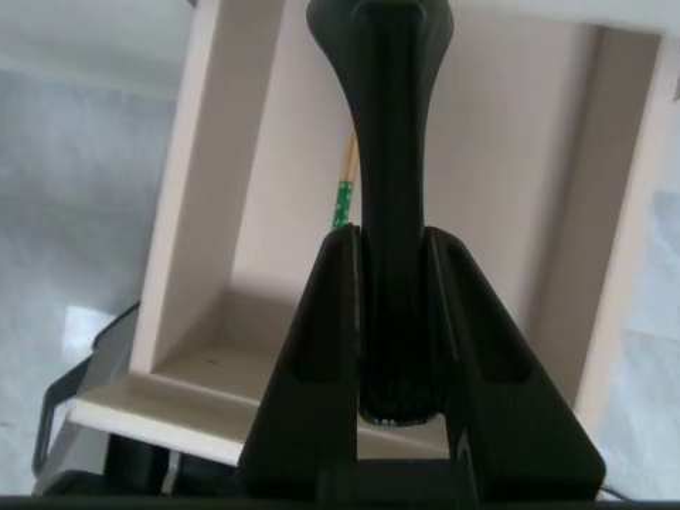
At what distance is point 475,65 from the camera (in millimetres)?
466

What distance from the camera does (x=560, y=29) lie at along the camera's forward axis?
17.58 inches

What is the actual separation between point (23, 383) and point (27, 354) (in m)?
0.064

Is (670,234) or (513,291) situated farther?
(670,234)

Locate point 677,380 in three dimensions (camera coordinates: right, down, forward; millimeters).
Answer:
(580, 215, 767)

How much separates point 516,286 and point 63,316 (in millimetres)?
913

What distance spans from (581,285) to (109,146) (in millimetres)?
890

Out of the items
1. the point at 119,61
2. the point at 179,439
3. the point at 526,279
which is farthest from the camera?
the point at 119,61

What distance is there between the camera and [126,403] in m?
0.342

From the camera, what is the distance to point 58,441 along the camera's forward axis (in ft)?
2.266

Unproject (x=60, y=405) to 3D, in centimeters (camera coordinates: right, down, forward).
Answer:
(-43.2, 23.4, 73.0)

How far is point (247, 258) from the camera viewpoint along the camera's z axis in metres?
0.505

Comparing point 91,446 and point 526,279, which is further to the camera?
point 91,446

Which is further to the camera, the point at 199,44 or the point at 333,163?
the point at 333,163

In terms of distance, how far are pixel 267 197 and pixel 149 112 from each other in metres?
0.543

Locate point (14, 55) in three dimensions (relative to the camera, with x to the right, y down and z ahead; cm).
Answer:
(-47.4, -29.1, 68.9)

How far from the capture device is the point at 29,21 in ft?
1.702

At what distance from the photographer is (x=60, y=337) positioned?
98.1 centimetres

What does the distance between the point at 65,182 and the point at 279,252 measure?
0.676 m

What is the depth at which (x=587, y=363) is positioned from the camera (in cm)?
33.1

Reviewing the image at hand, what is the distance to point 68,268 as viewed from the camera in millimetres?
962

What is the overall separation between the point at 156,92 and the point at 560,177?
62.3 centimetres

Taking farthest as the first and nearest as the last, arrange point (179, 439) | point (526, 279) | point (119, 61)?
1. point (119, 61)
2. point (526, 279)
3. point (179, 439)
